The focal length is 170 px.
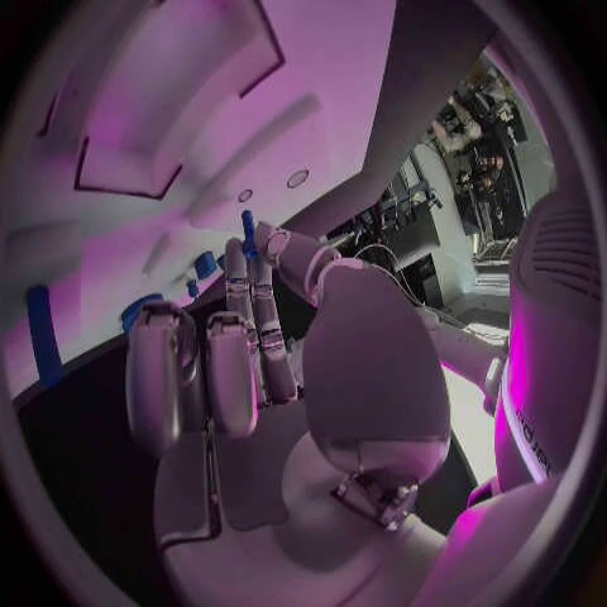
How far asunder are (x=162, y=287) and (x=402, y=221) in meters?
1.64

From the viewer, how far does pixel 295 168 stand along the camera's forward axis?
124mm

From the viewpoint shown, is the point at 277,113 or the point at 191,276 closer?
the point at 277,113

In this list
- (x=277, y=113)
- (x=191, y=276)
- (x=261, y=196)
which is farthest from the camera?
(x=191, y=276)

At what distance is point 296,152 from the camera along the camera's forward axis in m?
0.10

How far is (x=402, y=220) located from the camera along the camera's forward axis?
1268mm

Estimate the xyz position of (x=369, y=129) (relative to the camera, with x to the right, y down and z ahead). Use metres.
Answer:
(0.065, -0.128, 0.118)

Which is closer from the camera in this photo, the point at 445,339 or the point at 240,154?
the point at 240,154

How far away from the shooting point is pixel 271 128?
0.250 feet

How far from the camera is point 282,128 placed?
0.08 metres

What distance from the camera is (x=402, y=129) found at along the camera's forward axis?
0.451 ft

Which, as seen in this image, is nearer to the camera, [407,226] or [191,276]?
[191,276]

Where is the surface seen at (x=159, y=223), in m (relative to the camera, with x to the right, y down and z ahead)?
(-0.094, -0.043, 0.088)

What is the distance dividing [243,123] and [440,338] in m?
0.52

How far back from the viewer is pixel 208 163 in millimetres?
75

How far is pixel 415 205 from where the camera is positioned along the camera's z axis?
1172 mm

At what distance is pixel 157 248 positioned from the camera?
106 millimetres

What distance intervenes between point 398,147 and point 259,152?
0.717ft

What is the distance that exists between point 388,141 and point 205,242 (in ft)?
0.75

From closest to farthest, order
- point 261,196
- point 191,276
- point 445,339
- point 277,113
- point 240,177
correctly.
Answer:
point 277,113 → point 240,177 → point 261,196 → point 191,276 → point 445,339

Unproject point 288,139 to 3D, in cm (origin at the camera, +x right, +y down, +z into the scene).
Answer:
(-0.6, -8.3, 8.9)

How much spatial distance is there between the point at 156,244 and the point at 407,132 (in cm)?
28.6

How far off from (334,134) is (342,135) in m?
0.01
